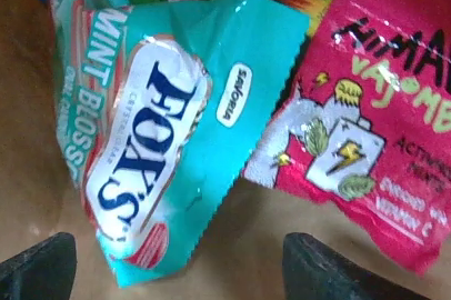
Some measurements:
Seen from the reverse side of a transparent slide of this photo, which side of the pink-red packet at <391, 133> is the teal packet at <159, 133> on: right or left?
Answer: right
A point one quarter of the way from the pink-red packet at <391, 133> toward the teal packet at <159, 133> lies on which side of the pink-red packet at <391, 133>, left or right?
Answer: left
